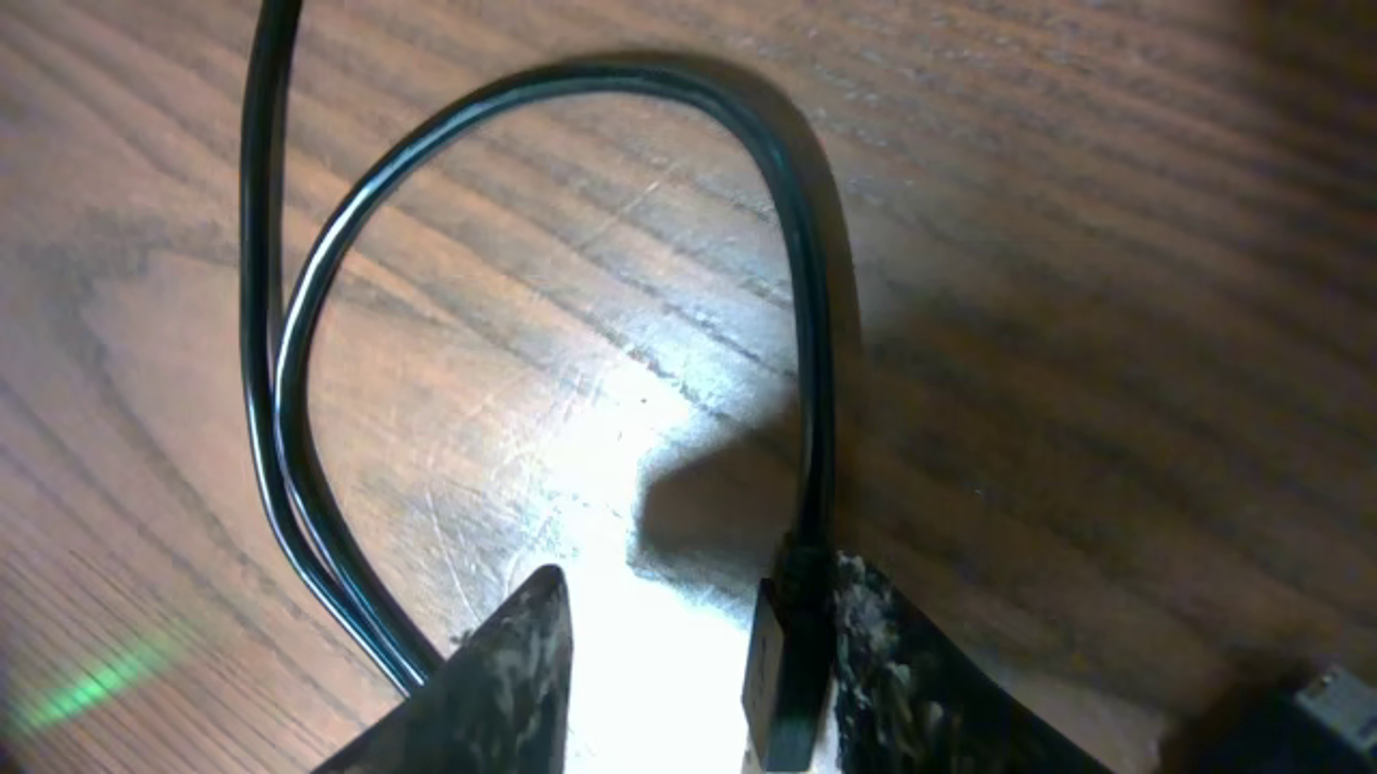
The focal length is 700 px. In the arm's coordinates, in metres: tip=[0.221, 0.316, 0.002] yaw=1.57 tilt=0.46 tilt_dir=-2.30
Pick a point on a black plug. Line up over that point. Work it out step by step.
Black plug: at (790, 631)
Going straight down, the gripper lands at: (712, 600)
Error right in the picture ≈ 0.015 m
Error up in the picture ≈ 0.004 m
Picture right, in the arm's axes = (cos(yaw), sin(yaw)) = (cos(1.57), sin(1.57)) = (0.001, 1.000)
Picture up, in the arm's axes = (-sin(yaw), cos(yaw)) = (-1.000, 0.001)
Move = error right × picture right + error up × picture up = 0.015 × (0.001, 1.000) + 0.004 × (-1.000, 0.001) = (-0.004, 0.015) m
Goal = tip + move = (0.221, 0.316) + (-0.004, 0.015) = (0.217, 0.331) m
Distance to move = √((-0.004)² + 0.015²) = 0.016 m
Lined up to begin with (within 0.02 m)? 0.016 < 0.02, so yes
